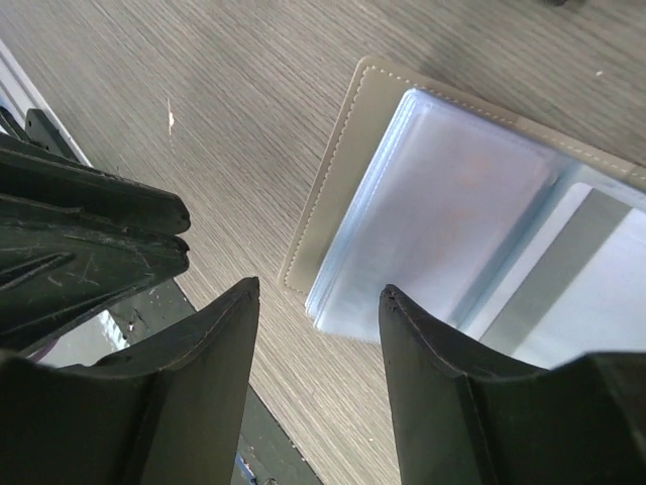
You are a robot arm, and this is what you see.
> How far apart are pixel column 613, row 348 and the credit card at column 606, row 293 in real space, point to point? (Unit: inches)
Roughly 0.8 inches
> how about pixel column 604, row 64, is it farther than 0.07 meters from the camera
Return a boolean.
True
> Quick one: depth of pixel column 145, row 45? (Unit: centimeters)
Roughly 26.8 centimeters
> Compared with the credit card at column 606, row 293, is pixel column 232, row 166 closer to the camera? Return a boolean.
False
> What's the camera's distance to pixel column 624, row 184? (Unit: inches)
Roughly 5.1 inches
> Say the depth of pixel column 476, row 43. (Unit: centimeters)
Roughly 15.0 centimeters
